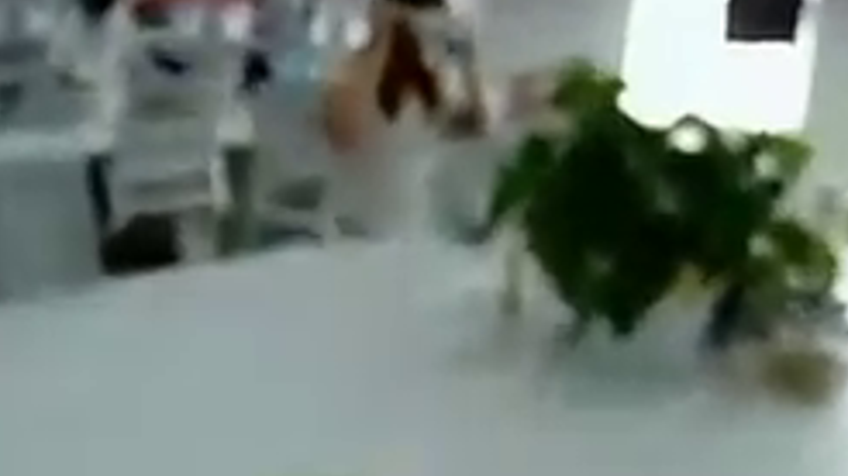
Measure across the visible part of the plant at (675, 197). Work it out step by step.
True span ~ 23.4 cm
Opposite edges: (632, 328), (701, 122)
Apparent span = sqrt((701 - 632)**2 + (328 - 122)**2) = 217 px
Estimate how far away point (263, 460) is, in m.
0.546
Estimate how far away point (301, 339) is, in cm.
79.3
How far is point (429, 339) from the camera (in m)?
0.835
